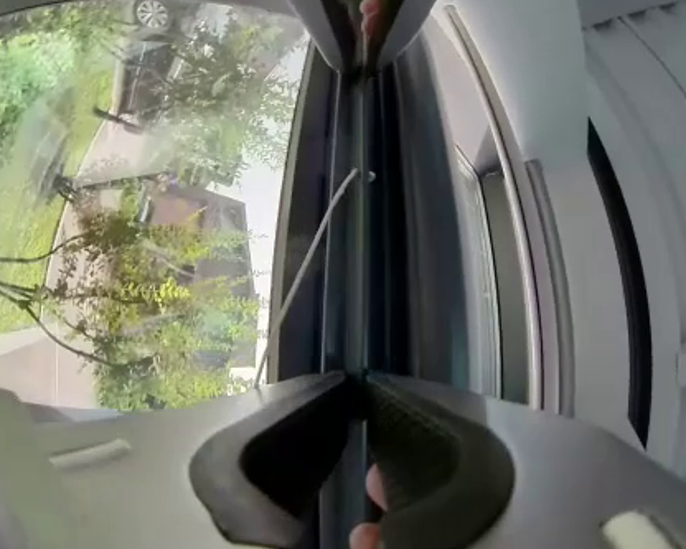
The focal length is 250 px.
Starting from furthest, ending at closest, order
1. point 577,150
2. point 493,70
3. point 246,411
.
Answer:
point 577,150
point 493,70
point 246,411

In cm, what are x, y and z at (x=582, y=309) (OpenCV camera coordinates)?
(62.0, 10.5, 49.7)

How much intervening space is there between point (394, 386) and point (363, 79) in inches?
6.85

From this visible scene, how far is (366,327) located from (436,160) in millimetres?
97

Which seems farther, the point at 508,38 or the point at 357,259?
the point at 508,38

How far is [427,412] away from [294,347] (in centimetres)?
7.2

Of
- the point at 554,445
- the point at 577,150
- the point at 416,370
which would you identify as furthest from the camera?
the point at 577,150

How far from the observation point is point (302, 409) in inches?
3.12

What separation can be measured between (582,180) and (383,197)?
0.806 metres

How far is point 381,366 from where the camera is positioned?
11.5 cm

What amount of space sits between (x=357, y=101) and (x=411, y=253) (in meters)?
0.101

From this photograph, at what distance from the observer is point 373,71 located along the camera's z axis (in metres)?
0.133

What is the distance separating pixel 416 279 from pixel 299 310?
0.197 ft

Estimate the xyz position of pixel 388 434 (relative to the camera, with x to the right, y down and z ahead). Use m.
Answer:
(0.017, 0.063, 0.089)

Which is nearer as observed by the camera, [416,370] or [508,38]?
[416,370]

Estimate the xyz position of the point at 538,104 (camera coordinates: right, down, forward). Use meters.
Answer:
(0.442, -0.375, 0.397)

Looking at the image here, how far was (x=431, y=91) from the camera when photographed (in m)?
0.132

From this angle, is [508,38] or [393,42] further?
[508,38]

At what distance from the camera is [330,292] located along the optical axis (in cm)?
12.2

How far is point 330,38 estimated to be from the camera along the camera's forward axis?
11.8cm

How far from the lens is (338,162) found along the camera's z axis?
132 millimetres

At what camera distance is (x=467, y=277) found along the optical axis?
0.388ft

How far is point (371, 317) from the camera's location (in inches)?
4.59
